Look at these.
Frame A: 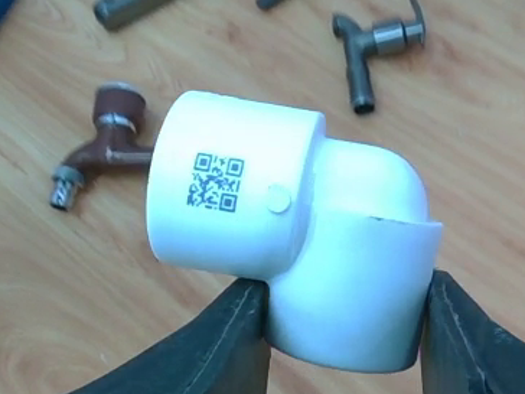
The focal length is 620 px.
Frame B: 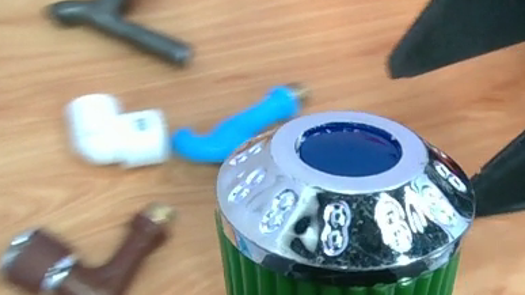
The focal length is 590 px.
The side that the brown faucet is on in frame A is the left.
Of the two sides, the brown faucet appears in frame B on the left.
